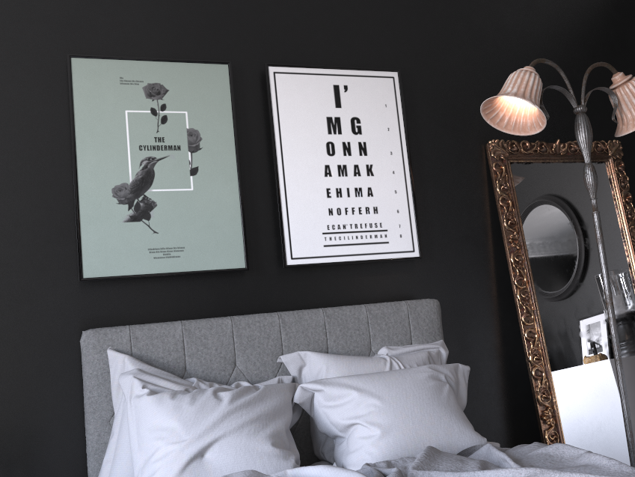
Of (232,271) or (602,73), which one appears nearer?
(232,271)

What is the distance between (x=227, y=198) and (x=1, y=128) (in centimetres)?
108

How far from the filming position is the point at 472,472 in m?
2.01

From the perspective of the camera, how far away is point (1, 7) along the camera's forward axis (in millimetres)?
3120

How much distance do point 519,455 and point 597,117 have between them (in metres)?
2.66

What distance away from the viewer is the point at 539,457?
89.7 inches

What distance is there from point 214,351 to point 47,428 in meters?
0.79

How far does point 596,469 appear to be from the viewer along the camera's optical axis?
2.02 m

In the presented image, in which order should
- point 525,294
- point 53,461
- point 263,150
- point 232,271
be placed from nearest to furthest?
1. point 53,461
2. point 232,271
3. point 263,150
4. point 525,294

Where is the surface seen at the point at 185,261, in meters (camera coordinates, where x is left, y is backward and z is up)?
(0.63, -3.17, -0.11)

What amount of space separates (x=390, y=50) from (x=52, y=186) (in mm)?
1983

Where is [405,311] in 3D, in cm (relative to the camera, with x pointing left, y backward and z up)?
(-45, -340, -38)

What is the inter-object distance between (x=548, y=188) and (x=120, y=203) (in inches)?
97.0

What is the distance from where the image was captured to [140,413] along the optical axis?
2.56 meters

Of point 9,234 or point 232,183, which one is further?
point 232,183

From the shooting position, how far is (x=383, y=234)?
3551 mm

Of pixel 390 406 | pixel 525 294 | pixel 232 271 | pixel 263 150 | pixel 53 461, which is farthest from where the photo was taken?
pixel 525 294

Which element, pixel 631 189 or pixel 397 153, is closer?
pixel 397 153

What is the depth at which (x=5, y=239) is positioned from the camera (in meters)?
2.97

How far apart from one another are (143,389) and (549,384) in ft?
7.20

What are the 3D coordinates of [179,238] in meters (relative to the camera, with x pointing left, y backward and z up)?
(0.66, -3.18, 0.00)

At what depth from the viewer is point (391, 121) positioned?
12.1 feet

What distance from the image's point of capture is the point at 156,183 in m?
3.19
